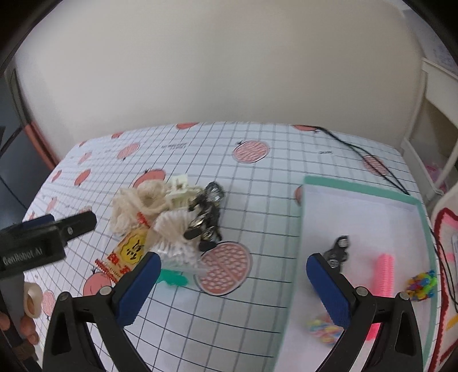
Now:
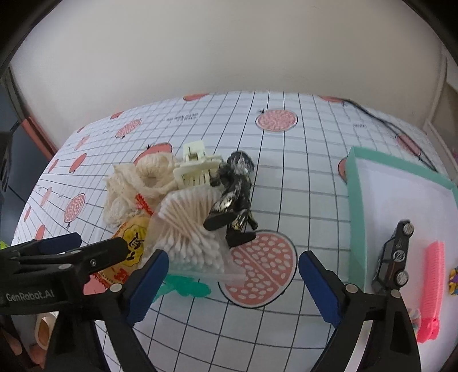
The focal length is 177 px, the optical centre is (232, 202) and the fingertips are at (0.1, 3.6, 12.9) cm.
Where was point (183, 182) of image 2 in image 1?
[173, 204]
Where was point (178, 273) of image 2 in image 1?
[166, 268]
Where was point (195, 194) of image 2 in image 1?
[180, 214]
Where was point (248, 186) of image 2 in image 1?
[217, 210]
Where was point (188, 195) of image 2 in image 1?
[175, 214]
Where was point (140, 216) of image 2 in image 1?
[140, 228]
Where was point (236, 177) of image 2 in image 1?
[208, 203]
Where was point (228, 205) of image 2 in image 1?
[200, 223]
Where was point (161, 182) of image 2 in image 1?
[156, 203]
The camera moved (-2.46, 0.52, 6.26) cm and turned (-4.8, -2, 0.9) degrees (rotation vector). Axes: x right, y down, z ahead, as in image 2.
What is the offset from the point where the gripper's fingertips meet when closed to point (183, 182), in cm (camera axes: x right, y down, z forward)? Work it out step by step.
Match in image 1: (173, 204)
Lens distortion: small
Corrected for the turn = (173, 204) rotated by (4.8, 2, -0.9) degrees = (180, 190)
Shift in y = 190 - 182 = 8 px, too small to triangulate
Depth by eye ≈ 17.4 cm
Right of the camera = (x - centre x) * depth / focal length = (183 - 232) * 17.4 / 177 = -4.8 cm
Down from the camera = (y - centre y) * depth / focal length = (182 - 202) * 17.4 / 177 = -2.0 cm
Offset = (right, down, depth) - fingertips = (-4.8, -2.0, 17.4) - (0.1, 3.6, 12.9) = (-4.9, -5.6, 4.5) cm
Between the fingers? no
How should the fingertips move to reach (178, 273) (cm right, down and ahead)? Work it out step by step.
Match in image 1: (166, 268)
Lens distortion: too large to triangulate
Depth by eye ≈ 12.1 cm
Right of the camera ≈ -4.0 cm
Down from the camera ≈ 5.3 cm
Offset = (right, down, depth) - fingertips = (-4.0, 5.3, 12.1) - (0.1, 3.6, 12.9) = (-4.1, 1.7, -0.8) cm
Between the fingers? maybe
